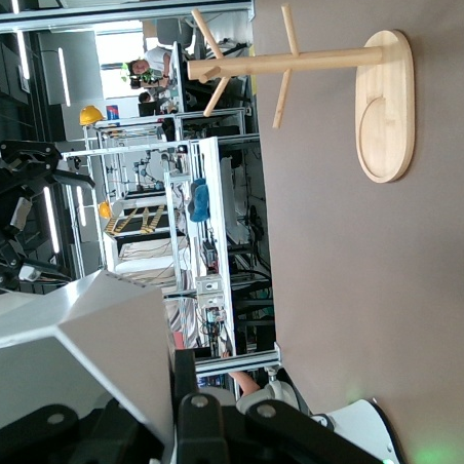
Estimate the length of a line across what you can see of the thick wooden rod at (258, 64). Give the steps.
True size ≈ 28.9 cm
Edges: (187, 70), (382, 55)
Size in the image = √((382 − 187)² + (70 − 55)²) = 196 px
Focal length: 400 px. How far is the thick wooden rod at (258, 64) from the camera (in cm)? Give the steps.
Distance from the camera = focal length × true size ÷ size in the image = 400 × 28.9 ÷ 196 = 59.0 cm
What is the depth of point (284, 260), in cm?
126.0
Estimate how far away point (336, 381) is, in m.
0.96
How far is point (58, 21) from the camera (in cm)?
117.4
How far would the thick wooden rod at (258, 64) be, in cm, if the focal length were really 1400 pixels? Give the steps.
Distance from the camera = focal length × true size ÷ size in the image = 1400 × 28.9 ÷ 196 = 206.4 cm
